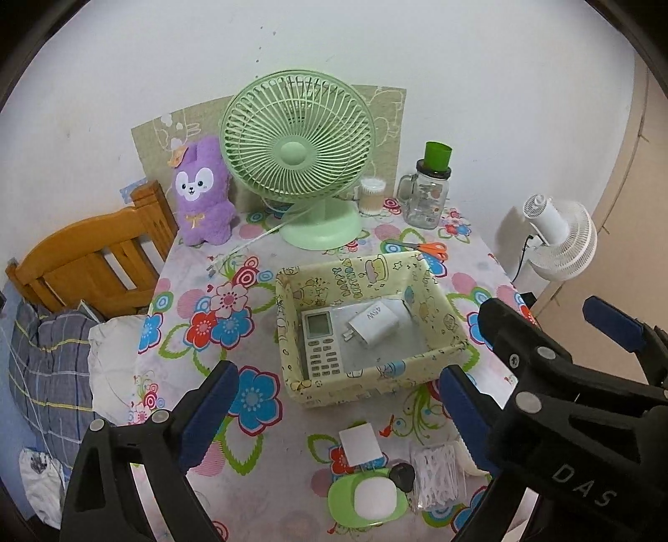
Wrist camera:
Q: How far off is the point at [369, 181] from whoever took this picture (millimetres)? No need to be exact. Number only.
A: 522
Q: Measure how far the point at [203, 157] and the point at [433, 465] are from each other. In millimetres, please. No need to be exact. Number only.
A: 629
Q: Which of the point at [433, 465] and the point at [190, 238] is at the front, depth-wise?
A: point at [433, 465]
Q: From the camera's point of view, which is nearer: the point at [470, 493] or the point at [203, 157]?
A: point at [470, 493]
